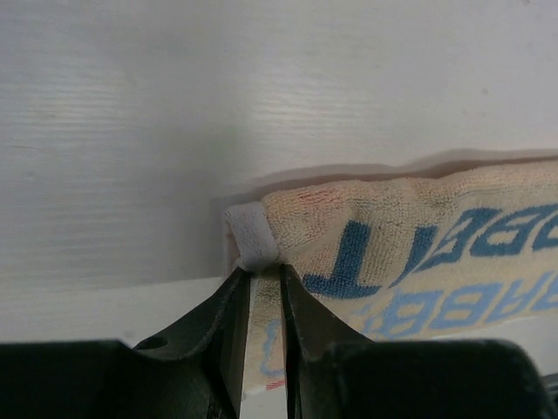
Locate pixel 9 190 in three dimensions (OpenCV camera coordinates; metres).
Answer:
(-0.088, -0.007, 0.107)

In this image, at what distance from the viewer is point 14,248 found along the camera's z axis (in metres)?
0.119

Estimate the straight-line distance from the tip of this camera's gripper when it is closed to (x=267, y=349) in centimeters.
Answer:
5.0

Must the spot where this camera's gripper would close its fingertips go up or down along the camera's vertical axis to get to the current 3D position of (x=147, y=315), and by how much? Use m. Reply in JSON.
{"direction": "down", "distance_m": 0.022}

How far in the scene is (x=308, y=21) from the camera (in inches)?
3.98

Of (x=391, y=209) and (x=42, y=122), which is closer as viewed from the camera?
(x=42, y=122)

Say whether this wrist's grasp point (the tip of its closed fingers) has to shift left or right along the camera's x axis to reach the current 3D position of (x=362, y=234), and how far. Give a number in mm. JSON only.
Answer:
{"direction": "right", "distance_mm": 40}

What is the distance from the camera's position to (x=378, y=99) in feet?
0.398

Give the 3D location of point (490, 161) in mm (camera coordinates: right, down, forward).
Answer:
(93, -23, 152)

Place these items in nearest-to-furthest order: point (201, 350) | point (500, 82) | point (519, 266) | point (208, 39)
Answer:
point (201, 350)
point (208, 39)
point (500, 82)
point (519, 266)

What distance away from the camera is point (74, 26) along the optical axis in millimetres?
88

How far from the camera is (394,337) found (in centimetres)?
19.9

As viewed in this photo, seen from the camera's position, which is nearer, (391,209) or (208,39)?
(208,39)

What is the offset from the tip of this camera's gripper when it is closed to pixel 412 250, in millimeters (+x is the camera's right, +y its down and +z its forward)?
(65, -8, 2)

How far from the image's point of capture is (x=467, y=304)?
19.8 centimetres

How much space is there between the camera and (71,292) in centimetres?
13.6

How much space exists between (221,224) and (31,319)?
88 millimetres

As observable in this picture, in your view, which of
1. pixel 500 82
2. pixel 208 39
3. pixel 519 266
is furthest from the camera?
pixel 519 266

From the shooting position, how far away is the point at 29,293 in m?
0.131

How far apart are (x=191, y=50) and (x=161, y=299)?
4.09 inches

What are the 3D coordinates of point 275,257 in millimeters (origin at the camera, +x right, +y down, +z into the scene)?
(-4, 18, 135)

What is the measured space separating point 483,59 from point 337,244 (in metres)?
0.088

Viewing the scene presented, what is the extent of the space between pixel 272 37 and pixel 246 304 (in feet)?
0.287

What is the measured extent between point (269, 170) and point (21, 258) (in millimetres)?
96

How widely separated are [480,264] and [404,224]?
7.0 centimetres

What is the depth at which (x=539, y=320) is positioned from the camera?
25.8 cm
